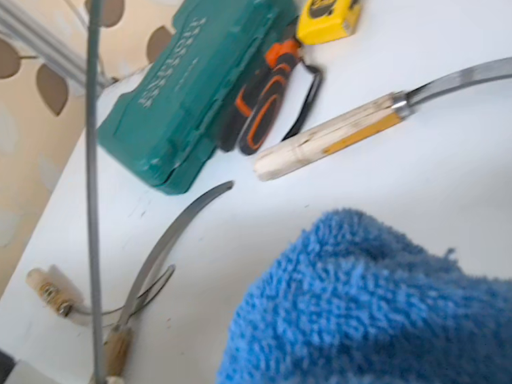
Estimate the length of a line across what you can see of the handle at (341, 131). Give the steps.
Real size ~ 12.9 cm
Edges: (255, 171), (403, 103)
Apparent size = sqrt((403 - 255)**2 + (171 - 103)**2) = 163 px
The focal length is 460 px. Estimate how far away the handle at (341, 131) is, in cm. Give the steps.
Distance from the camera = focal length * real size / apparent size = 460 * 12.9 / 163 = 36.4 cm
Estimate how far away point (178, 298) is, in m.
0.406
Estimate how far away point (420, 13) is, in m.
0.378
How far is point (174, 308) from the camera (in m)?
0.405
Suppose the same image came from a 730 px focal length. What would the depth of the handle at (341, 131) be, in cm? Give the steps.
Distance from the camera = focal length * real size / apparent size = 730 * 12.9 / 163 = 57.8 cm
